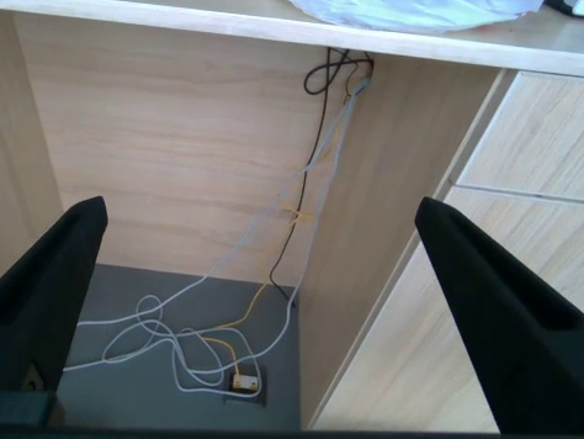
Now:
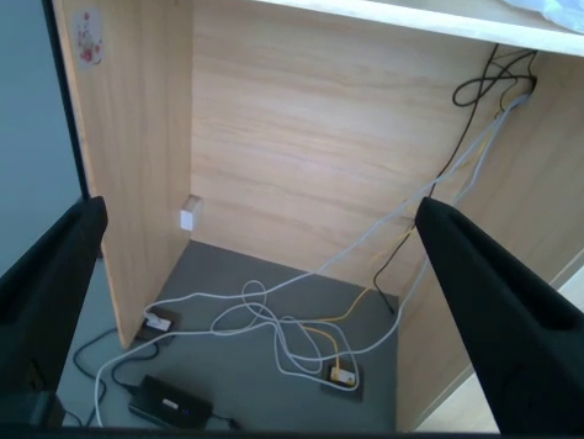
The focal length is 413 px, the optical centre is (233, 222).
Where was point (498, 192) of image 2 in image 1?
[354, 180]
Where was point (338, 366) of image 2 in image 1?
[238, 373]
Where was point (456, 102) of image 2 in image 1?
[308, 91]
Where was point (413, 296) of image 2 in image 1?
[303, 284]
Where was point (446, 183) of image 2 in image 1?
[316, 171]
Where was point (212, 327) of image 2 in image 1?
[104, 355]
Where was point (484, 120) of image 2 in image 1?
[336, 106]
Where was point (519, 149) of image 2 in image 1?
[365, 135]
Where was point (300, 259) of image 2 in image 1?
[191, 265]
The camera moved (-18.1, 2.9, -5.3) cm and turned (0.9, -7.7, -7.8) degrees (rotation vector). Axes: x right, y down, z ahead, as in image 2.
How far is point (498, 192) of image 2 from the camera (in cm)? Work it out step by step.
Same point in image 1: (354, 180)
Lens distortion: small
Corrected for the turn = (354, 180) rotated by (-0.9, 7.7, 7.8) degrees = (421, 206)
Disparity in x = 421 − 498 = -77 px
Pixels from centre = 421 − 233 = 188 px
Depth = (focal length × move right − pixels from centre × move ahead) / disparity = (413 × (-18.1) − 188 × (-5.3)) / (-77) = (-7475.3 − (-996.4)) / (-77) = -6478.9 / (-77) = 84.1 cm
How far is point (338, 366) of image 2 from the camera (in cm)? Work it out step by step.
Same point in image 1: (238, 373)
Lens distortion: small
Corrected for the turn = (238, 373) rotated by (-0.9, 7.7, 7.8) degrees = (273, 385)
Disparity in x = 273 − 338 = -65 px
Pixels from centre = 273 − 233 = 40 px
Depth = (focal length × move right − pixels from centre × move ahead) / disparity = (413 × (-18.1) − 40 × (-5.3)) / (-65) = (-7475.3 − (-212)) / (-65) = -7263.3 / (-65) = 111.7 cm
